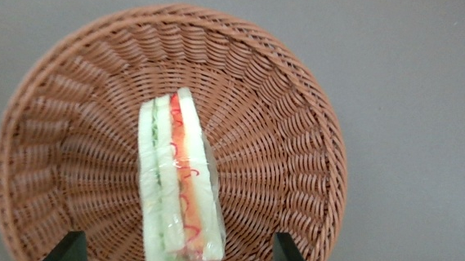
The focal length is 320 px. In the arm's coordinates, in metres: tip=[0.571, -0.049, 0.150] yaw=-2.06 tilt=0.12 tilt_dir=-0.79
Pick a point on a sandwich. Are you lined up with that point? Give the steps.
Sandwich: pixel (180, 194)
Spot straight below the gripper: (184, 218)
Offset right in the image: about -0.002 m
Offset up in the image: about 0.012 m
Image right, in the arm's axes = (cos(yaw), sin(yaw)) = (cos(-2.06), sin(-2.06)) = (-0.470, -0.883)
Image up, in the arm's axes = (-sin(yaw), cos(yaw)) = (0.883, -0.470)
Move = offset right * image right + offset up * image up = -0.002 * (-0.470, -0.883) + 0.012 * (0.883, -0.470) = (0.012, -0.004) m
New position = tip + move = (0.571, -0.049) + (0.012, -0.004) = (0.583, -0.053) m
Length of the move = sqrt(0.012^2 + (-0.004)^2) = 0.013 m
Lined up (within 0.02 m)? 0.013 < 0.02, so yes
